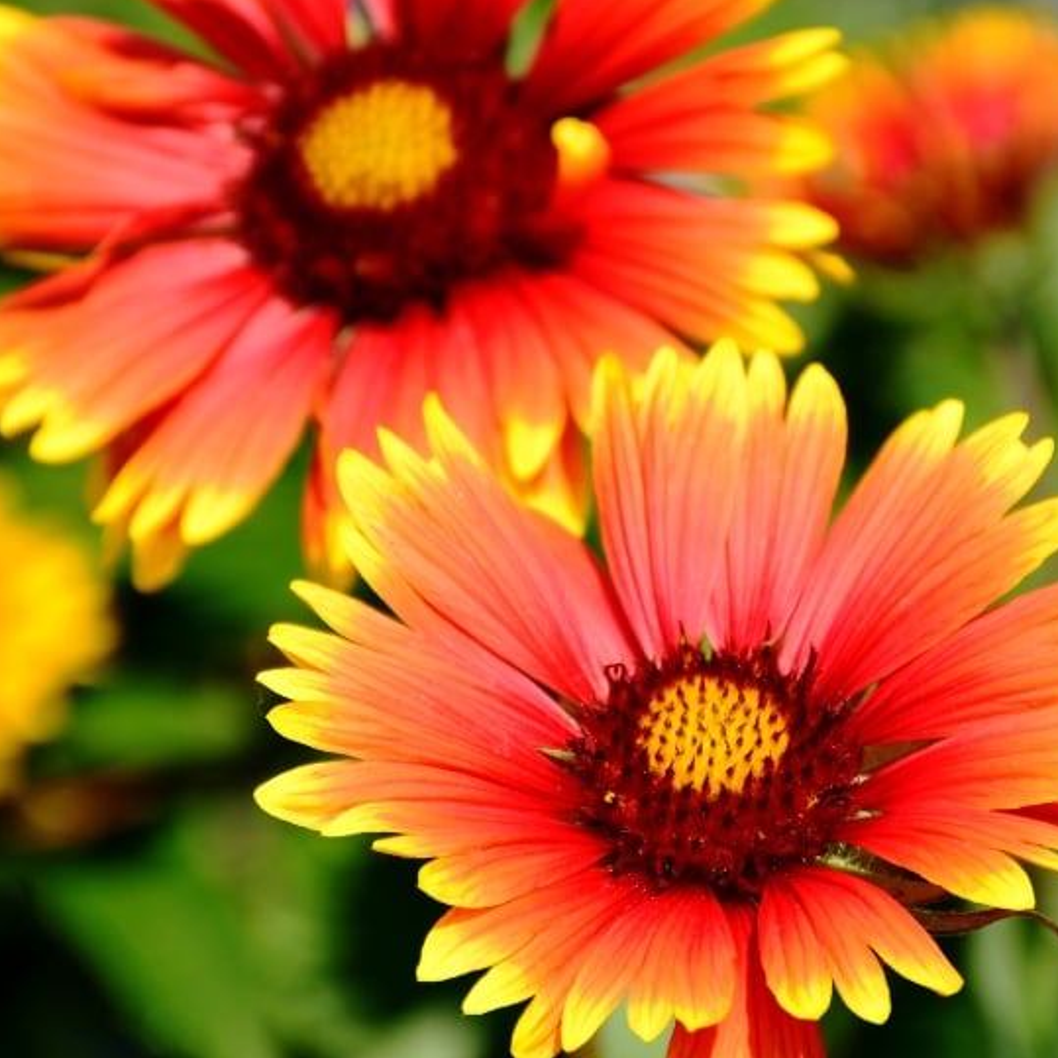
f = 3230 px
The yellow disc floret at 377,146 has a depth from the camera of 246 mm.
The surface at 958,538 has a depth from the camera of 218 mm.
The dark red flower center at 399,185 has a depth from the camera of 246 mm.
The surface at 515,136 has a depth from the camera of 246 mm.
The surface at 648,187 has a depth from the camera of 239 mm.
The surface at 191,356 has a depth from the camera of 240 mm.
